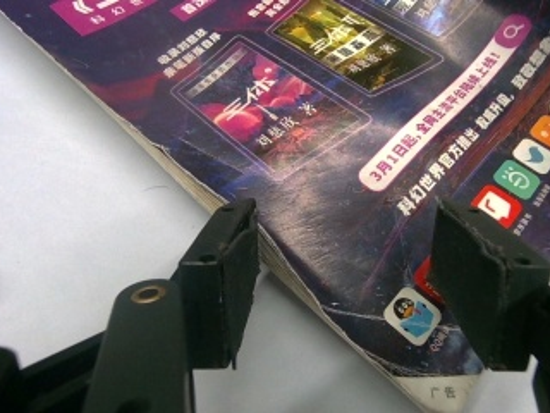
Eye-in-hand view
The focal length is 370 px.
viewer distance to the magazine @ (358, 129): 5 in
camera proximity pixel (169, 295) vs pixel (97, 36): pixel (169, 295)
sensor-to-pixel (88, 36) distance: 6 in
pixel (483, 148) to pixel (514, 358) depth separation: 2 in
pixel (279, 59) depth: 6 in
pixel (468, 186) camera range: 5 in
